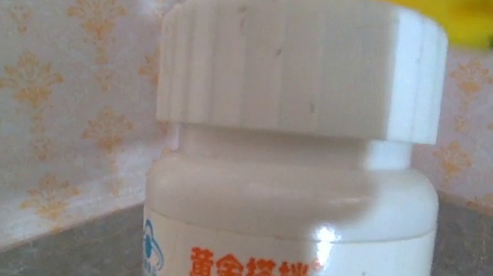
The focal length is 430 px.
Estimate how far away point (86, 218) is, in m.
0.485
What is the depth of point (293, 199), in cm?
4.8
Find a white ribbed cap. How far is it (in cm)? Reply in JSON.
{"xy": [287, 62], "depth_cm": 4.7}
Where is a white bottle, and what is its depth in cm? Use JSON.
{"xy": [289, 211], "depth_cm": 4.8}
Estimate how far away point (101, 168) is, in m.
0.481
